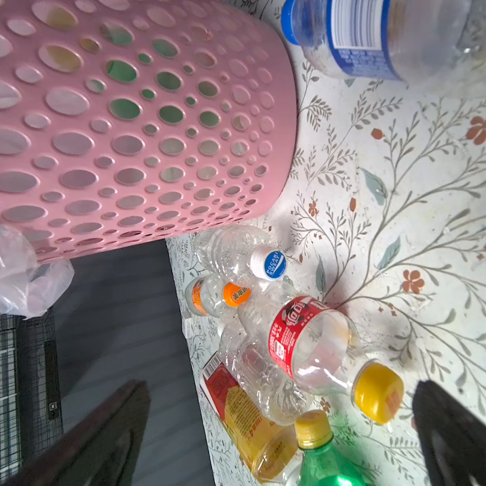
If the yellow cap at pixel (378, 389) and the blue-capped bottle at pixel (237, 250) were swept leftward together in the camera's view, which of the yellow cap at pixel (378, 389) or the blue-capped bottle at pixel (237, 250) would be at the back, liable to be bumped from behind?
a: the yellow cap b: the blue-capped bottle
a
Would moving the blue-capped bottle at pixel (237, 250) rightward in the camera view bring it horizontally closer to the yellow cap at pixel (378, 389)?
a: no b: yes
b
